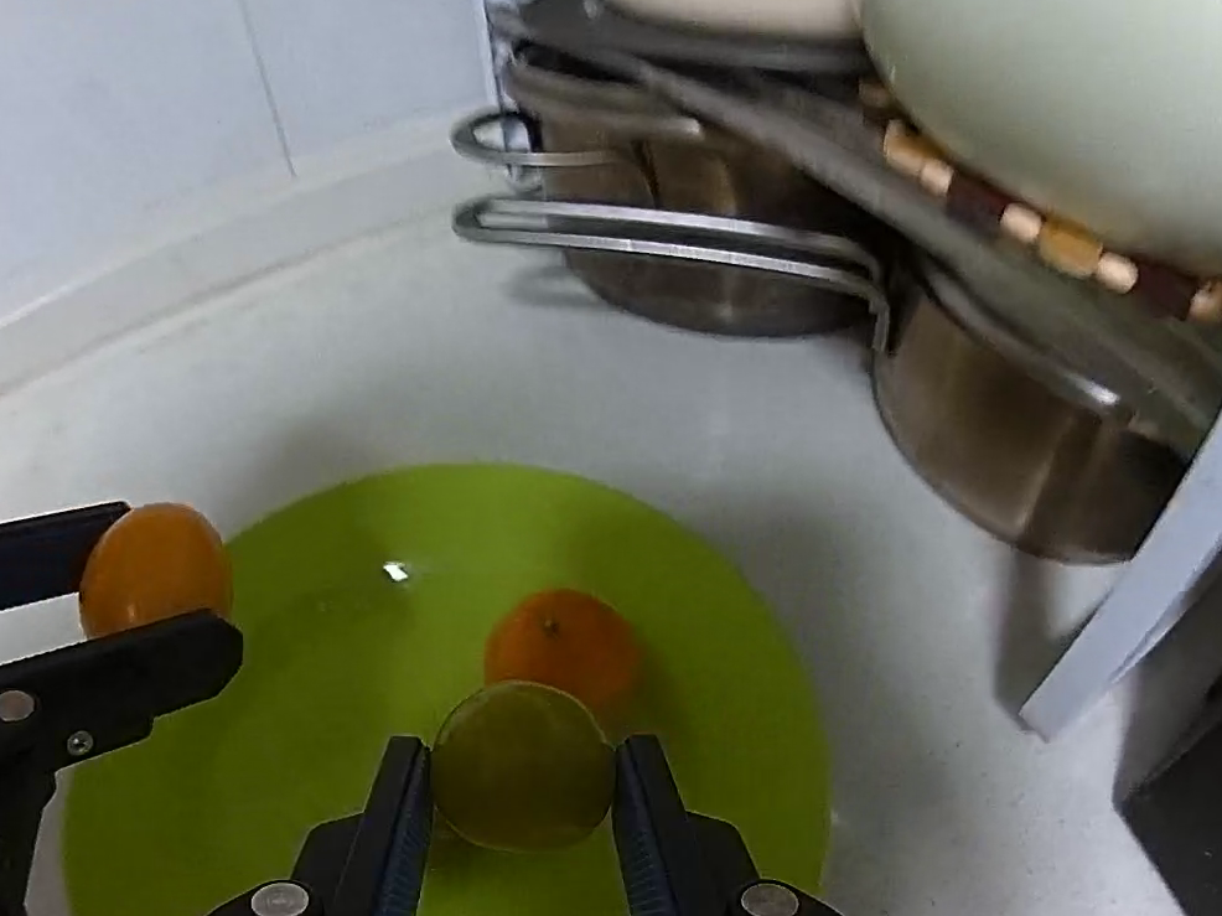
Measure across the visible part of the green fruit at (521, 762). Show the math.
Real size ≈ 2.7 cm
Opposite edges: (521, 682), (521, 850)
Apparent size = 850 − 682 = 168 px
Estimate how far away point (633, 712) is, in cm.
21.1
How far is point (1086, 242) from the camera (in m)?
0.128
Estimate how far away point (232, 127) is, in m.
0.354
